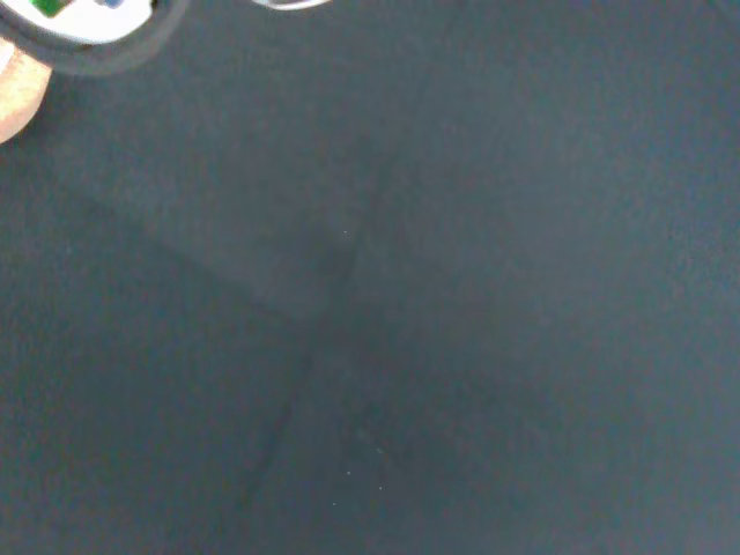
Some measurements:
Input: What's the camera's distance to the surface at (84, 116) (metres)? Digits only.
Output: 0.304
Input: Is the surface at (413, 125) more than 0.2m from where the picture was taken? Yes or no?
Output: Yes.
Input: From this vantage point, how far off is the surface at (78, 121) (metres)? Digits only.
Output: 0.302
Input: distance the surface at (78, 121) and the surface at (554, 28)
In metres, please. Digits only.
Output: 0.312
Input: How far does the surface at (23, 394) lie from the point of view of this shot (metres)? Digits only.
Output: 0.278
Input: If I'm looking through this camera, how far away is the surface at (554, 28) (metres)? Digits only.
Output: 0.470
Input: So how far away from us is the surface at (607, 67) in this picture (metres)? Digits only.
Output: 0.493
